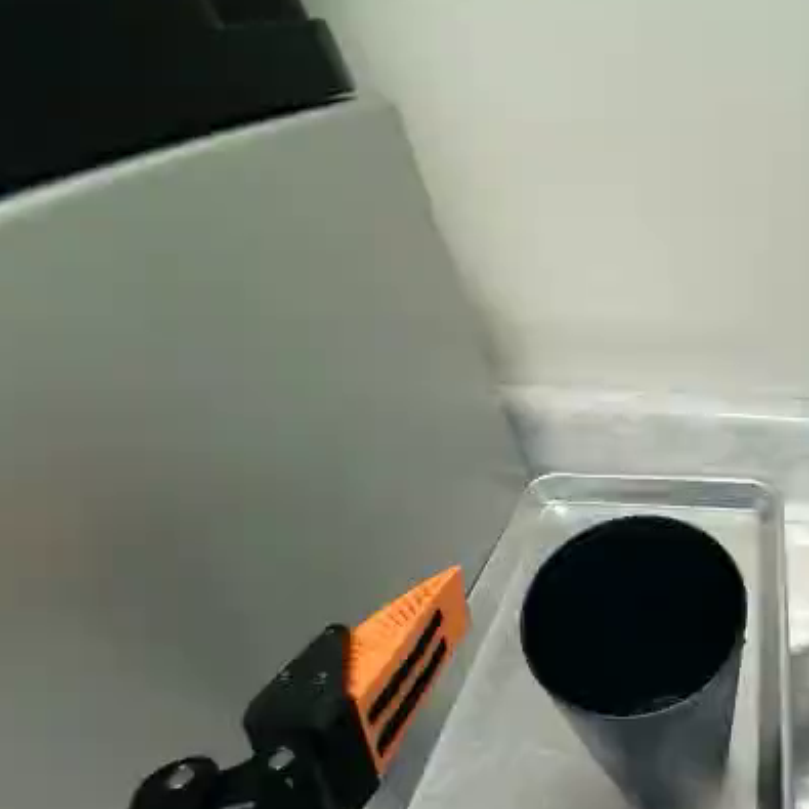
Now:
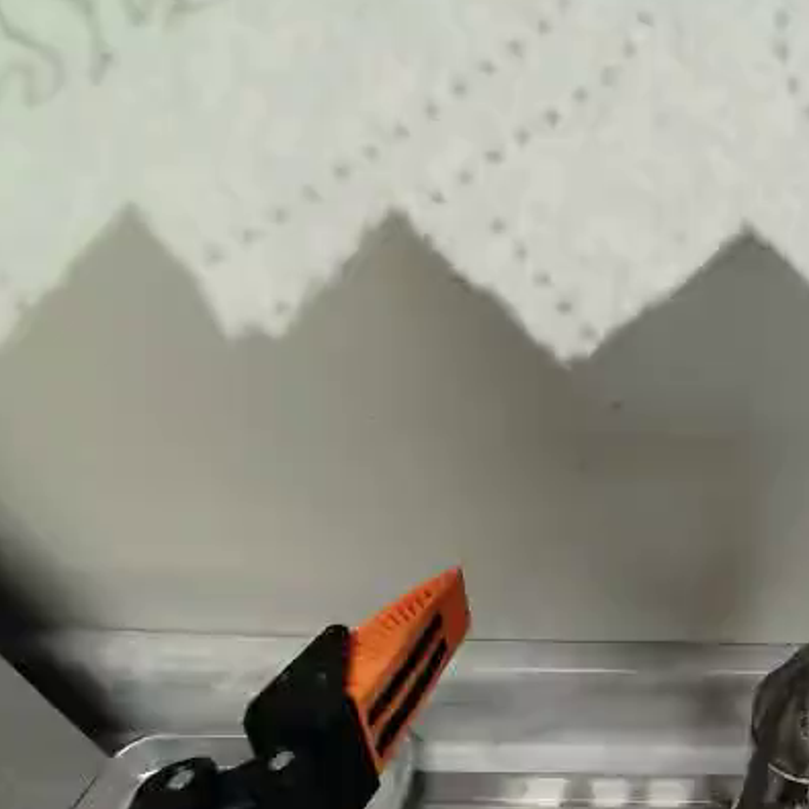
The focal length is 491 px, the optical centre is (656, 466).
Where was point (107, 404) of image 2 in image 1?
[603, 129]
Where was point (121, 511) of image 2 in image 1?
[576, 253]
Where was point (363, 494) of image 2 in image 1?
[800, 221]
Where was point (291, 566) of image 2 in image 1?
[702, 311]
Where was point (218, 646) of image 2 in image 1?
[616, 396]
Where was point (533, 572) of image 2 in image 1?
out of view
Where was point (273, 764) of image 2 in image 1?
on the gripper
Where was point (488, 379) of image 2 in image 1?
out of view
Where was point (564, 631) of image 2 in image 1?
out of view
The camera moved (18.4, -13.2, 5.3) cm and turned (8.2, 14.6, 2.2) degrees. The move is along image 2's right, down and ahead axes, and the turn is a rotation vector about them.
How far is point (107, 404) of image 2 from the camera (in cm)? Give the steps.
Match in image 1: (603, 129)
Lens distortion: too large to triangulate
Estimated depth ≈ 26.7 cm
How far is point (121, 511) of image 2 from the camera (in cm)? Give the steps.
Match in image 1: (576, 253)
Lens distortion: too large to triangulate
Estimated depth ≈ 30.8 cm
